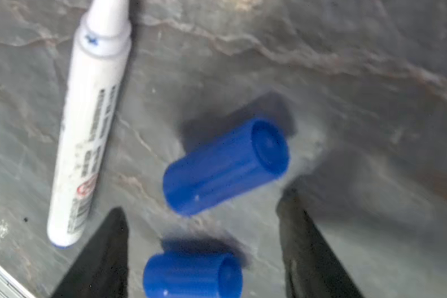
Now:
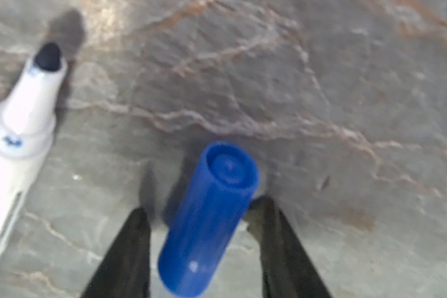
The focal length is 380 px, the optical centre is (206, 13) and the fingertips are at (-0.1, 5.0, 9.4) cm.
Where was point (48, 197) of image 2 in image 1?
[136, 108]
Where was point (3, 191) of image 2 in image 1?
[90, 85]
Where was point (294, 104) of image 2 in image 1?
[358, 34]
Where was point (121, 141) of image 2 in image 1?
[189, 61]
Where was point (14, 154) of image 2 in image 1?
[94, 52]
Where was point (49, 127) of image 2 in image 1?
[125, 34]
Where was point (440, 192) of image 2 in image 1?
out of view
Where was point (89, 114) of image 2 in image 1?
[161, 31]
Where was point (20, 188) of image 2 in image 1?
[102, 85]
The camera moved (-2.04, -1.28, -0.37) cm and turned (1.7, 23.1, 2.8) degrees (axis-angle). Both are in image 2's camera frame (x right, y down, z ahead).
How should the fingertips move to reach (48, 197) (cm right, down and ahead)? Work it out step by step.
In image 1: (136, 108)
Lens distortion: small
Without the rotation = (136, 108) rotated by (-1.7, -23.1, -2.8) degrees = (-41, 146)
Parallax in x = -41 - 48 = -89 px
Pixels from centre = -41 - 206 = -247 px
Depth = (focal length * move right - pixels from centre * move ahead) / parallax = (380 * (-2.04) - (-247) * (-0.37)) / (-89) = (-775.2 - 91.39) / (-89) = -866.59 / (-89) = 9.7 cm
Right of the camera: about -4.0 cm
Down from the camera: about 4.4 cm
Offset = (right, down, depth) - fingertips = (-4.0, 4.4, 9.7) - (-0.1, 5.0, 9.4) = (-3.9, -0.6, 0.3) cm
Is that point where the fingertips would close? maybe
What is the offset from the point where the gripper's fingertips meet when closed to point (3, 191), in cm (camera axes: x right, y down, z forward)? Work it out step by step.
In image 1: (90, 85)
Lens distortion: small
Without the rotation = (90, 85) rotated by (-1.7, -23.1, -2.8) degrees = (-110, 128)
Parallax in x = -110 - 3 = -113 px
Pixels from centre = -110 - 206 = -316 px
Depth = (focal length * move right - pixels from centre * move ahead) / parallax = (380 * (-2.04) - (-316) * (-0.37)) / (-113) = (-775.2 - 116.92) / (-113) = -892.12 / (-113) = 7.9 cm
Right of the camera: about -4.2 cm
Down from the camera: about 3.5 cm
Offset = (right, down, depth) - fingertips = (-4.2, 3.5, 7.9) - (-0.1, 5.0, 9.4) = (-4.1, -1.5, -1.5) cm
Is that point where the fingertips would close? no
